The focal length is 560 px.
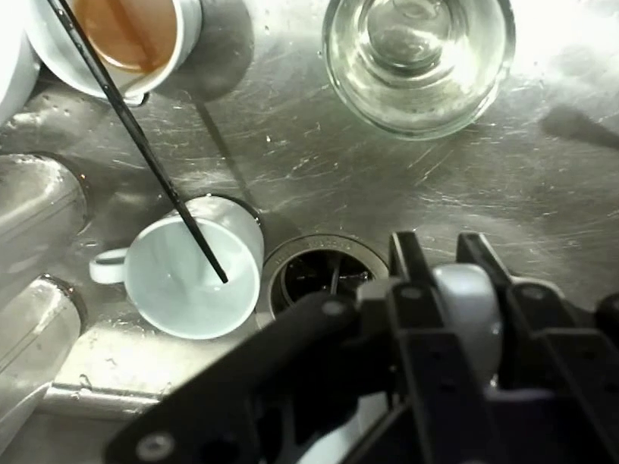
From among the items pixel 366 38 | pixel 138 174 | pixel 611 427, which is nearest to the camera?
pixel 611 427

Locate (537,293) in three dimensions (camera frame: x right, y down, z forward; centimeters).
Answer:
(5.2, 1.4, 12.3)

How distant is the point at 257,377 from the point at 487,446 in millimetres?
42

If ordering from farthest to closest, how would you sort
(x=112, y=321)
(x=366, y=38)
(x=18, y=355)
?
(x=112, y=321) → (x=18, y=355) → (x=366, y=38)

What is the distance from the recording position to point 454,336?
10.1 centimetres

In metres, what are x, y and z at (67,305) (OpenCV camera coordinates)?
(-0.185, 0.057, 0.442)

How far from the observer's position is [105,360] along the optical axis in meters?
0.476

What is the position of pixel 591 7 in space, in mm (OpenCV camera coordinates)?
(176, -141, 336)

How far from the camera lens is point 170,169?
0.412 m

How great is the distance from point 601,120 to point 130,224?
34.6cm

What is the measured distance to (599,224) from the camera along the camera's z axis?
393 millimetres

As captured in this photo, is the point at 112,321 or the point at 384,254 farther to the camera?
the point at 112,321

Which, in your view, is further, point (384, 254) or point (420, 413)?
point (384, 254)

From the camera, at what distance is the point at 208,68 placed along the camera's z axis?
15.00 inches

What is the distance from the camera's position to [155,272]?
0.389m

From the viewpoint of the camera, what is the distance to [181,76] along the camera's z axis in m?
0.385

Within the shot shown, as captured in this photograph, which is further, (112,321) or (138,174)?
(112,321)

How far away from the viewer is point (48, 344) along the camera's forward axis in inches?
15.83

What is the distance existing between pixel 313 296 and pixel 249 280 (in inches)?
9.79

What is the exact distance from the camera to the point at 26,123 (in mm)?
407

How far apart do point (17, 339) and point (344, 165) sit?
0.245 meters

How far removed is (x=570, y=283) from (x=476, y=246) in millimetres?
299

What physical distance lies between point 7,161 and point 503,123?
32.1cm
